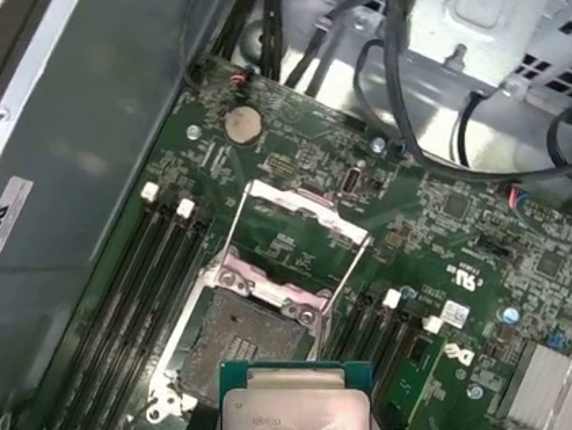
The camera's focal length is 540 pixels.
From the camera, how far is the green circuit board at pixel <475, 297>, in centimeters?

Somewhere near 28.9 centimeters.

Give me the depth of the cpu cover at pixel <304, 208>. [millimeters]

About 292 millimeters from the camera.

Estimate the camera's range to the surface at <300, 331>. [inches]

The depth is 11.1 inches.

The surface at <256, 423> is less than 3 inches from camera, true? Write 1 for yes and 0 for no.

0

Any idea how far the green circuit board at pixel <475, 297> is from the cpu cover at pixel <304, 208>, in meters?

They're about 0.103 meters apart.

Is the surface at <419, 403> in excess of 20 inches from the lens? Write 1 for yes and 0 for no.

0

